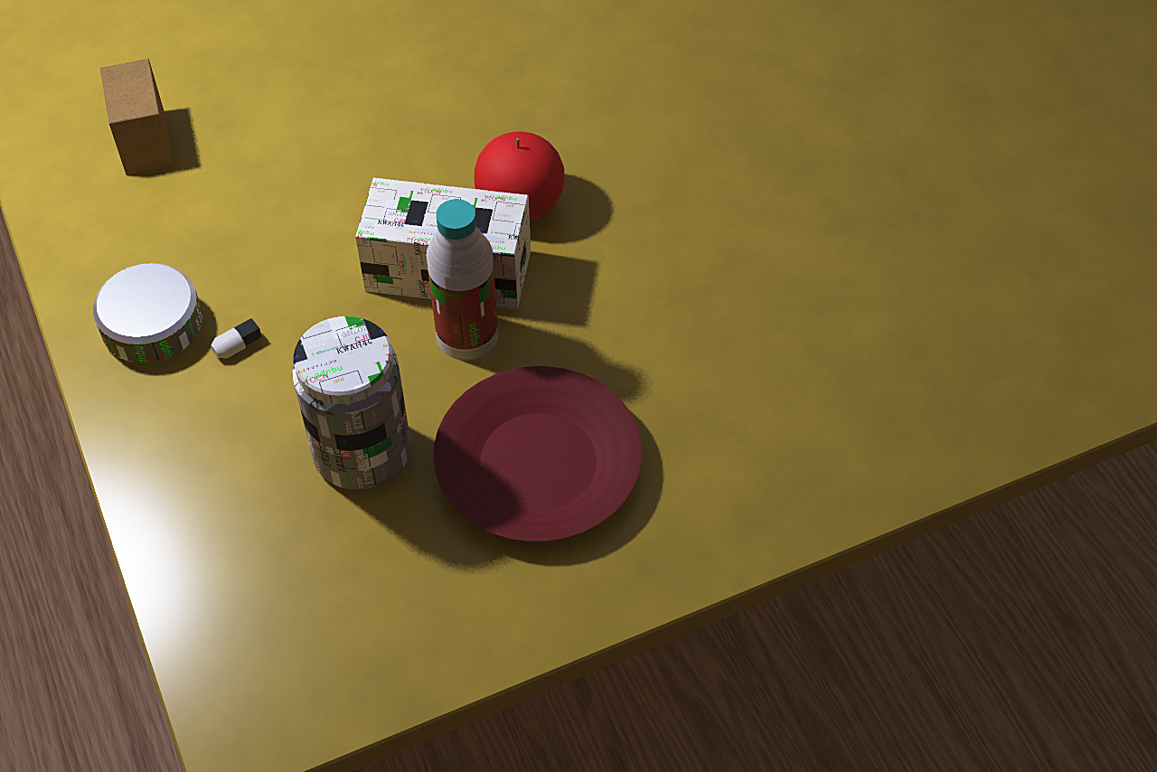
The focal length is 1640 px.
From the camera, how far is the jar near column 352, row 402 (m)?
1.20
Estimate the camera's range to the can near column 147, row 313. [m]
1.35
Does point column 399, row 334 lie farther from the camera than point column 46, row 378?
No
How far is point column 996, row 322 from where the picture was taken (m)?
1.39
